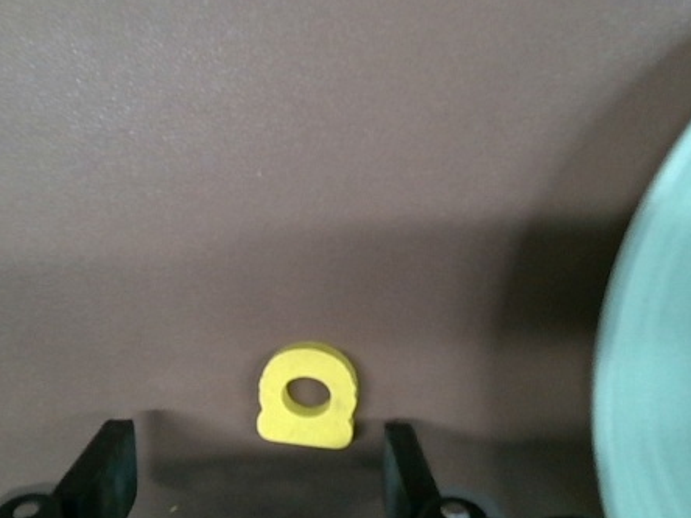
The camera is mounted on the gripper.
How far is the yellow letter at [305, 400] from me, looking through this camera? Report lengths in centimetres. 15.7 cm
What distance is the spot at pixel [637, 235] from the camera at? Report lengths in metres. 0.120 m
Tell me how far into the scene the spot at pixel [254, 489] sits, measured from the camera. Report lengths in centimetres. 16.1 cm
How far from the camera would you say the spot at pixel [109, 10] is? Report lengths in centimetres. 14.4 cm
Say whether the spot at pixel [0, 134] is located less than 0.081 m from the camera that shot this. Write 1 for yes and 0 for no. 0
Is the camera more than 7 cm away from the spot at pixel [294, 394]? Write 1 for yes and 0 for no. 1
